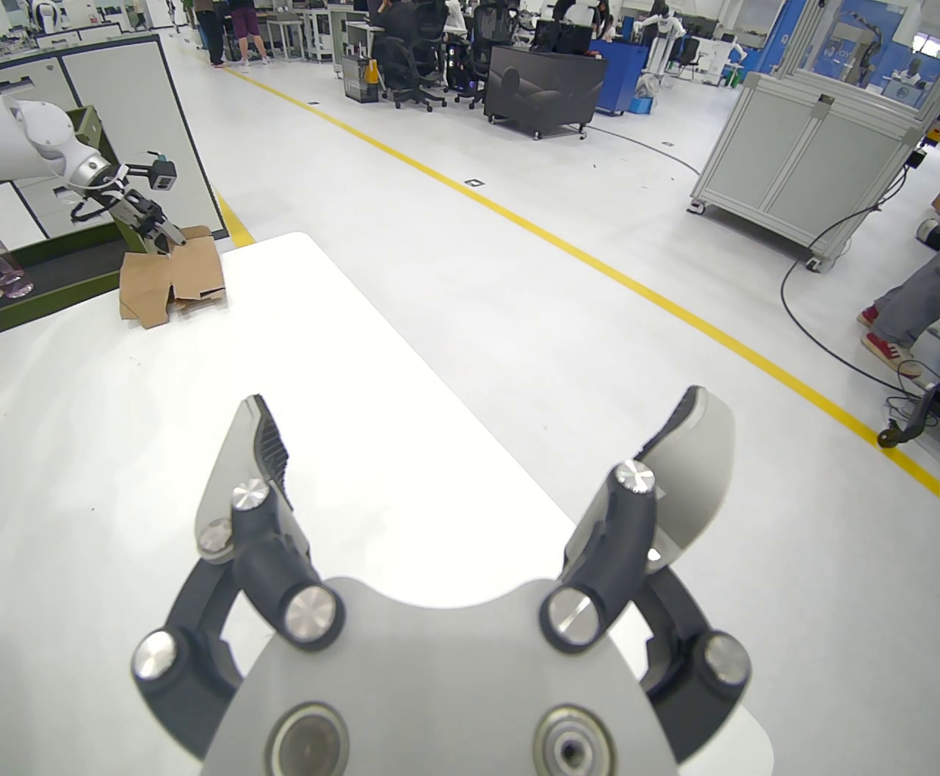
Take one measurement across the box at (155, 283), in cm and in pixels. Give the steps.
Actual span: about 16.0 cm
Edges: (120, 299), (219, 256)
Span in pixels = sqrt((219 - 120)^2 + (299 - 256)^2) = 108 px
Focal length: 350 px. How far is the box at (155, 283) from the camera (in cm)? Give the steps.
Distance = focal length * actual span / span in pixels = 350 * 16.0 / 108 = 51.9 cm
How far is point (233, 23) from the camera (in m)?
2.82
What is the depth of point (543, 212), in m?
2.27
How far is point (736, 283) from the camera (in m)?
1.99
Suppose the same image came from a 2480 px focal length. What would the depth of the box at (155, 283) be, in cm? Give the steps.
Distance = focal length * actual span / span in pixels = 2480 * 16.0 / 108 = 367.4 cm
